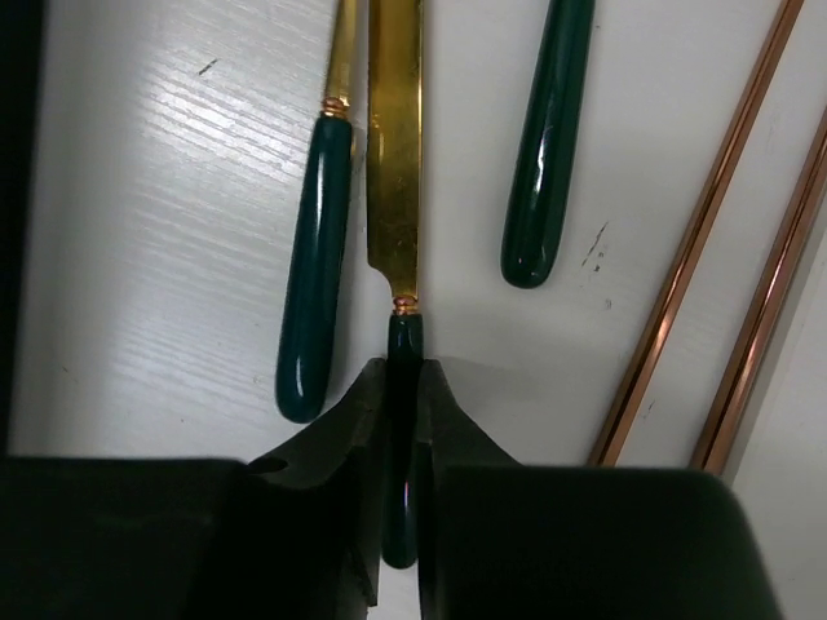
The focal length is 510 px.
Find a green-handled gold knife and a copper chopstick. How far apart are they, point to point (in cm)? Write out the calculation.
Green-handled gold knife: pixel (308, 322), depth ≈ 13.6 cm
Copper chopstick: pixel (607, 448), depth ≈ 15.5 cm
Difference in the image plane ≈ 9.6 cm
Depth difference = 15.5 - 13.6 = 1.9 cm
Distance = √(difference in the image plane² + depth difference²) = √(9.6² + 1.9²) = 9.8 cm
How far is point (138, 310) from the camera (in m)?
0.146
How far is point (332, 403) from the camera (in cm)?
15.3
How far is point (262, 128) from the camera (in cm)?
13.6
